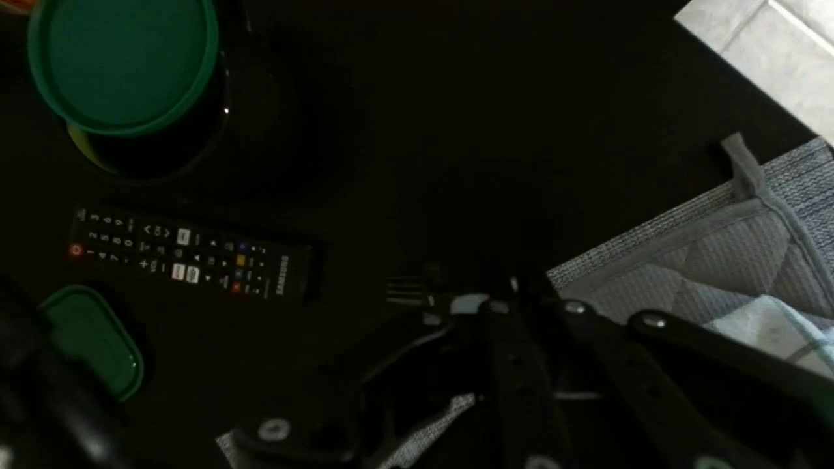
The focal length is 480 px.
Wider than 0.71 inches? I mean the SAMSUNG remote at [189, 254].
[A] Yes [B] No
A
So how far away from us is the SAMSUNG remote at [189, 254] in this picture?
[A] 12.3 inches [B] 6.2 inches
A
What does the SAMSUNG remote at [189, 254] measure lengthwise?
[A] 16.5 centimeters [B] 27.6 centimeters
A
